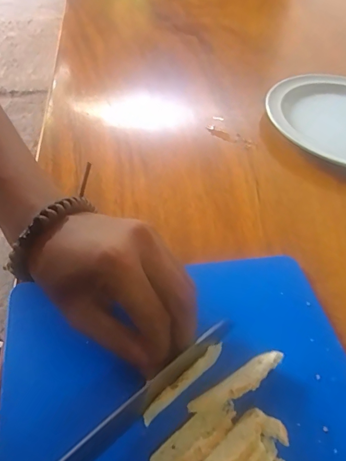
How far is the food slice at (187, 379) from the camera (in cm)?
26.4
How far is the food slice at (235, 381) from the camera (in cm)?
26.5
